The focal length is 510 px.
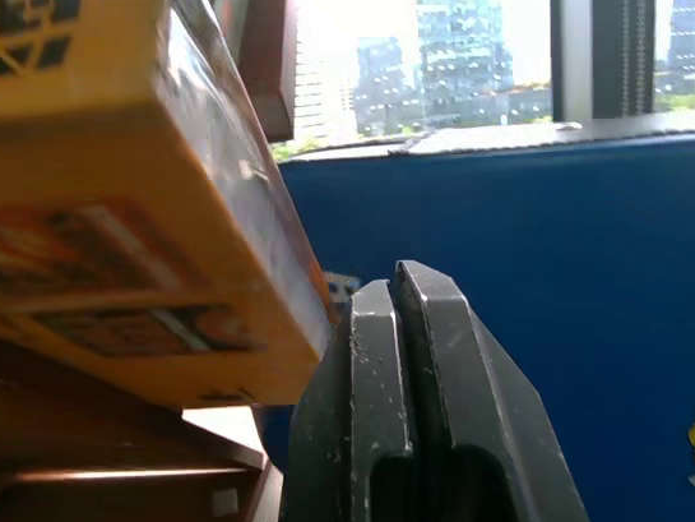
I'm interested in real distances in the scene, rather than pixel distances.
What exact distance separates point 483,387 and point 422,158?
0.529 ft

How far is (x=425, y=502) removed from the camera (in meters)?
0.065

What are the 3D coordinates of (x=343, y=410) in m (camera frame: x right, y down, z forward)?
(0.000, 0.019, 0.065)

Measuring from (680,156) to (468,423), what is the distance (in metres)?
0.179

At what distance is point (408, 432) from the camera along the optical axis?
6.2 centimetres

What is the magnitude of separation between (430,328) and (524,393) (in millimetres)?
15

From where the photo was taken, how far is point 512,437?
0.203 feet

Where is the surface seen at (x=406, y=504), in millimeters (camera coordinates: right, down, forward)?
(7, 30, 62)

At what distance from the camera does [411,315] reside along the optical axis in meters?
0.080

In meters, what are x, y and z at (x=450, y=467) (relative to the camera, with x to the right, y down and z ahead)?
(0.012, 0.025, 0.061)

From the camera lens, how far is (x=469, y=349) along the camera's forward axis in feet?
0.231

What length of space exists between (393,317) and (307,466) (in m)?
0.026

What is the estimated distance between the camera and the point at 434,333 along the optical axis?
0.238 ft

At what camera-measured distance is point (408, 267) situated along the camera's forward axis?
101 millimetres

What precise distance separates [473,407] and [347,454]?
1.7cm

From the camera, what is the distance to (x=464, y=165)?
210mm

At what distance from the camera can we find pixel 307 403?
68 millimetres
